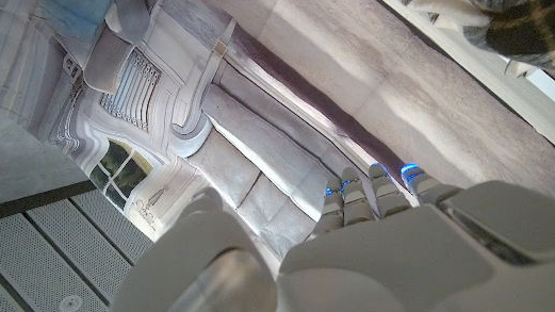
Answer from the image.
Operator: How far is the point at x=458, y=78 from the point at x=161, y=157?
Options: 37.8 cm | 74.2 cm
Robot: 74.2 cm
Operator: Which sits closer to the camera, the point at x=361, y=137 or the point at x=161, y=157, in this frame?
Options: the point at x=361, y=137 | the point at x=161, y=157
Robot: the point at x=361, y=137
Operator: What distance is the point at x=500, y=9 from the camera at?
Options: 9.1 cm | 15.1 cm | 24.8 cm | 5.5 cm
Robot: 15.1 cm
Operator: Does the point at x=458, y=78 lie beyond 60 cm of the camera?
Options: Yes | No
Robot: No
